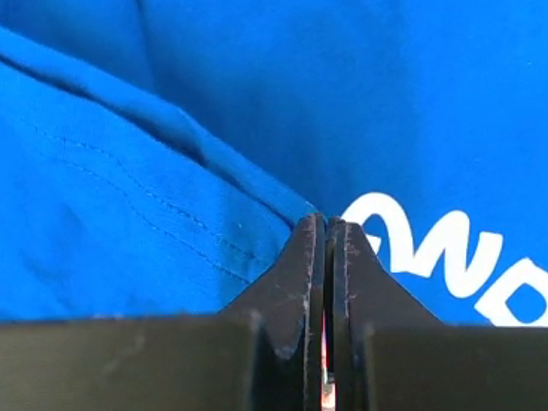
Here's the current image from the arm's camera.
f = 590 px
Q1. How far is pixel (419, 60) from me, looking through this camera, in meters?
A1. roughly 0.187m

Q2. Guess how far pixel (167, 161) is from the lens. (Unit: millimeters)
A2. roughly 156mm

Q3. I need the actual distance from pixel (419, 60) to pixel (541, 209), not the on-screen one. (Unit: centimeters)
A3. roughly 6.7cm

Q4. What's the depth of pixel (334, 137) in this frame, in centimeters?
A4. roughly 19.3cm

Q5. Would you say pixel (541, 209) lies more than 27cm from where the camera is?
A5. no

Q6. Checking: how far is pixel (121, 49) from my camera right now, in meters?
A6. roughly 0.180m

